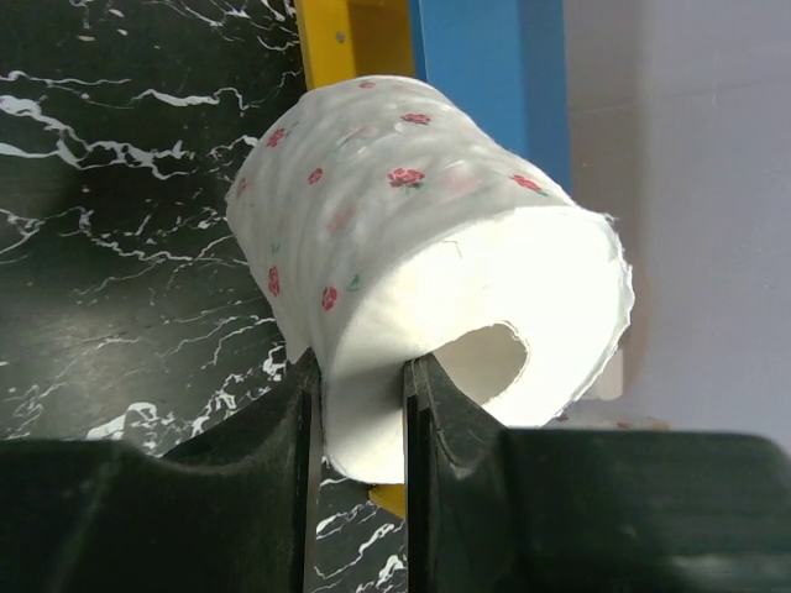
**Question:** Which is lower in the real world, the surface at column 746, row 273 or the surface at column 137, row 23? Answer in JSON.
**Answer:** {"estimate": "surface at column 137, row 23"}

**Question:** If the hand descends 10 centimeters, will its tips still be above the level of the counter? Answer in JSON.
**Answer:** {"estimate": true}

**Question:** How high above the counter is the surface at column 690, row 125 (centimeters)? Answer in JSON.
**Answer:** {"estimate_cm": 20.9}

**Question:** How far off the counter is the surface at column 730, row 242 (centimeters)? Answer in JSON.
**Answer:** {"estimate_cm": 25.0}

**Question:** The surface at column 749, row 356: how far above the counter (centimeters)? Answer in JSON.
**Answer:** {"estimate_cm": 27.2}

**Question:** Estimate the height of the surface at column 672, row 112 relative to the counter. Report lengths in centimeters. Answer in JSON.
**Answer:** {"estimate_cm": 19.1}

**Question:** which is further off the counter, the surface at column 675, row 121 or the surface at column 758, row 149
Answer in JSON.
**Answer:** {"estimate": "surface at column 758, row 149"}

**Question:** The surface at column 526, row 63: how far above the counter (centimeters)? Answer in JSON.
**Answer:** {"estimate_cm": 14.5}

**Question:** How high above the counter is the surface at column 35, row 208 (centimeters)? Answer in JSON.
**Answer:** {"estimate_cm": 0.0}

